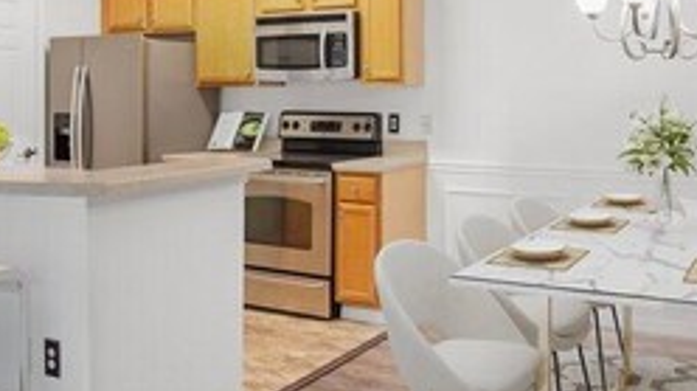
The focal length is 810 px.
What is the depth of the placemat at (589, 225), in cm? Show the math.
Edges: (550, 225), (626, 224)
Actual size ≈ 29.1 cm
Apparent size = √((626 - 550)² + (225 - 224)²) = 76 px
Distance = focal length × actual size / apparent size = 810 × 29.1 / 76 = 310.1 cm
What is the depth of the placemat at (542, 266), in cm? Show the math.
Edges: (481, 262), (583, 259)
Actual size ≈ 31.8 cm
Apparent size = √((583 - 481)² + (262 - 259)²) = 102 px
Distance = focal length × actual size / apparent size = 810 × 31.8 / 102 = 252.5 cm
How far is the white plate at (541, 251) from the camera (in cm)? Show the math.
Edges: (509, 248), (566, 255)
Actual size ≈ 18.3 cm
Apparent size = √((566 - 509)² + (255 - 248)²) = 57 px
Distance = focal length × actual size / apparent size = 810 × 18.3 / 57 = 260.1 cm
